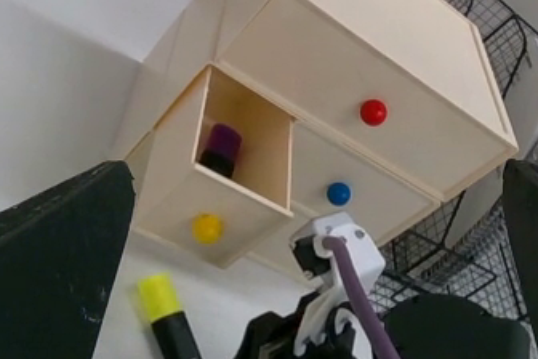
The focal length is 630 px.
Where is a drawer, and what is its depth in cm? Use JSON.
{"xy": [181, 191], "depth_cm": 36.9}
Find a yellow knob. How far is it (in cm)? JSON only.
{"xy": [207, 228], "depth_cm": 38.5}
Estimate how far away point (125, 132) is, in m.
0.52
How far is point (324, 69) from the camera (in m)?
0.43
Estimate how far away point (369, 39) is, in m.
0.42
